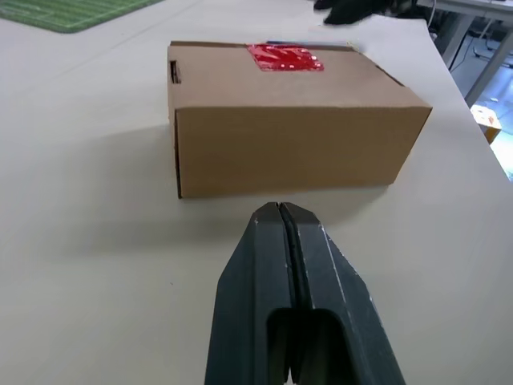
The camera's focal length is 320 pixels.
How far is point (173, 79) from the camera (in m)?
0.20
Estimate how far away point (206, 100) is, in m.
0.18
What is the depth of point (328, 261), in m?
0.06
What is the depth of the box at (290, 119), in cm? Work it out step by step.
Actual span ≈ 16.5 cm
Edge pixels: (170, 119), (426, 119)
Span in pixels = 426 − 170 = 256 px
Distance = focal length × actual span / span in pixels = 320 × 16.5 / 256 = 20.6 cm
